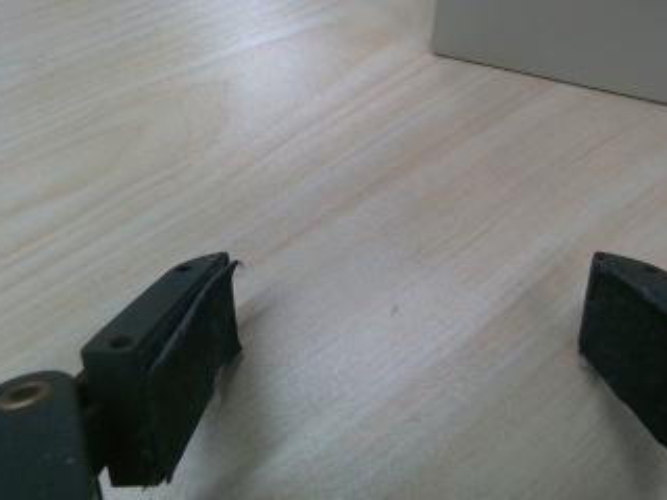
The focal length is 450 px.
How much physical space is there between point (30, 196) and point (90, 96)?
0.04 meters

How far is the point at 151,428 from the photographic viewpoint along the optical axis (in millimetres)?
64

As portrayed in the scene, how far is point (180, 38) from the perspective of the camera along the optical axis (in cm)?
16.0

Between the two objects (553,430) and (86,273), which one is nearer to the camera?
(553,430)

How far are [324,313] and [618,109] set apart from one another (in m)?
0.11

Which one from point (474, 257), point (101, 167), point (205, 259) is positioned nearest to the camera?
point (205, 259)

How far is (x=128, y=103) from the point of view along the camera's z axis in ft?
0.48

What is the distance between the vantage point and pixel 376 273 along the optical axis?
112 millimetres

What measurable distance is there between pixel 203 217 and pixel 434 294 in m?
0.06

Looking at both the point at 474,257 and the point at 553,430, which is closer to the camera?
the point at 553,430

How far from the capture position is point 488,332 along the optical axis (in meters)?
0.10

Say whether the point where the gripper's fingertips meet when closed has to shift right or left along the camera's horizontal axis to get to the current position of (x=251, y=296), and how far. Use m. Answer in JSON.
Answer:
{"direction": "left", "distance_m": 0.037}

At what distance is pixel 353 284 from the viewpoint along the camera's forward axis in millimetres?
111

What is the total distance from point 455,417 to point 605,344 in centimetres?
3.4

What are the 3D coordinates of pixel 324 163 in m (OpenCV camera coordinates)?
(-0.002, -0.025, 0.130)

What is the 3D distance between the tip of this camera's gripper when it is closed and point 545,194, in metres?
0.05

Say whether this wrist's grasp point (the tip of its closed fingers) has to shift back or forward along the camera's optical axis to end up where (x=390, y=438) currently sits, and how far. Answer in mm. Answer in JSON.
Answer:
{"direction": "back", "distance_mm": 19}

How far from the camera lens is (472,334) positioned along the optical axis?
103 mm

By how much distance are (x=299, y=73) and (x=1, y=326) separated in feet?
0.35

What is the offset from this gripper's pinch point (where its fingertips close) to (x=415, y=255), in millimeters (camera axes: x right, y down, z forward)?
(4, -6, 1)

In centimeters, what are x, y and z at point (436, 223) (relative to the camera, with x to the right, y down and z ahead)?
(2.7, -0.7, 11.8)

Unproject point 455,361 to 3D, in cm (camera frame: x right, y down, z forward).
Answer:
(2.8, 2.5, 10.0)

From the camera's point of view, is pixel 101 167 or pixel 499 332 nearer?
pixel 499 332

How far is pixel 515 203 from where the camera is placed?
12.0cm

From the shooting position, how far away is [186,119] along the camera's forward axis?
0.14 m

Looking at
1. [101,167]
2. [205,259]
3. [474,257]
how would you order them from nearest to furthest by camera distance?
[205,259], [474,257], [101,167]

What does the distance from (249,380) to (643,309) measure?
78 mm
